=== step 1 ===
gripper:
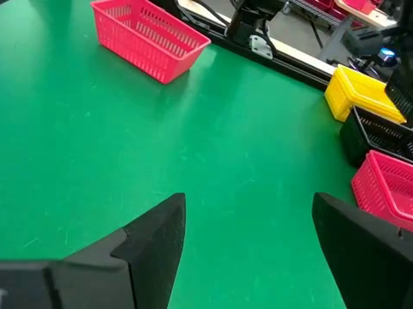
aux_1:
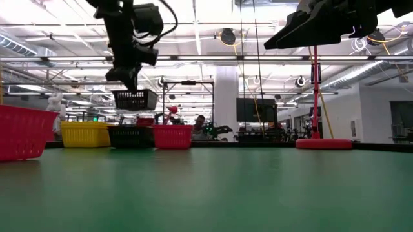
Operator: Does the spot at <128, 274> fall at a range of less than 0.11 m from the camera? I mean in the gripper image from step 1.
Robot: Yes.
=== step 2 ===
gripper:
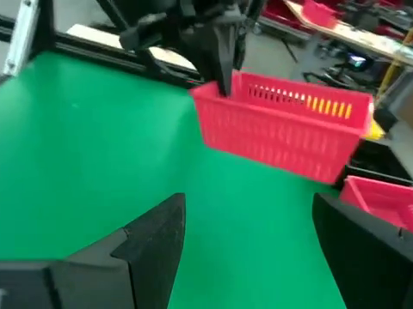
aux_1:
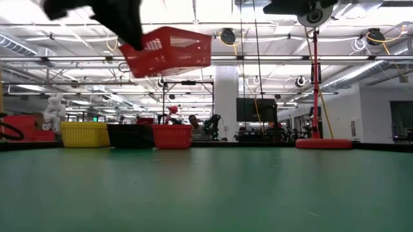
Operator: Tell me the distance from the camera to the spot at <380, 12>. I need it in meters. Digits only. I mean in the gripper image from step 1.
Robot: 2.194
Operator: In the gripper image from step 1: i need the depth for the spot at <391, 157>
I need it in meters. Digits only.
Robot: 0.403
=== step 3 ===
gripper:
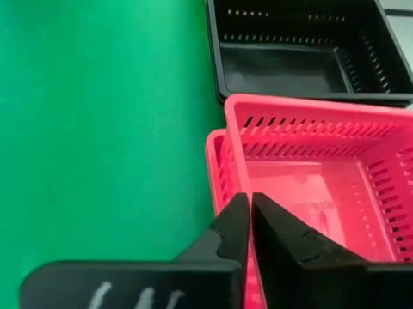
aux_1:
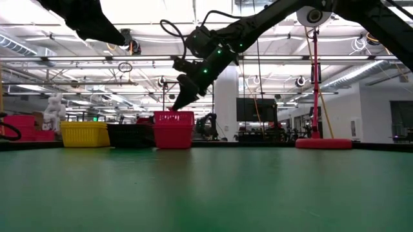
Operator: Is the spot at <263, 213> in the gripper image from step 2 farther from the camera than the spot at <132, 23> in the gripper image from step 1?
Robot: No.
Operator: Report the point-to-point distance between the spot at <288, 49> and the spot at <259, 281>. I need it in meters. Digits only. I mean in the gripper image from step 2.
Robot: 3.937
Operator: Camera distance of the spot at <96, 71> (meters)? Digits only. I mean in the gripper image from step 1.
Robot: 0.384
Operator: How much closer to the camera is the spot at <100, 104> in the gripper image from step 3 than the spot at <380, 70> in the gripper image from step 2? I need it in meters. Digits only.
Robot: 3.087
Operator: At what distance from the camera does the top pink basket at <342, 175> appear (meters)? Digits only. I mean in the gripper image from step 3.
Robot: 0.206
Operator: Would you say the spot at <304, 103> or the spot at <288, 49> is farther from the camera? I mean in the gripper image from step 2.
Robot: spot at <288, 49>
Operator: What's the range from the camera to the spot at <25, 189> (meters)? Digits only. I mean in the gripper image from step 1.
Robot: 0.249
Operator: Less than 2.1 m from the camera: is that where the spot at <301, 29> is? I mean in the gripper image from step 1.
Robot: No.
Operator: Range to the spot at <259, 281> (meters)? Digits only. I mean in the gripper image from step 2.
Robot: 0.325
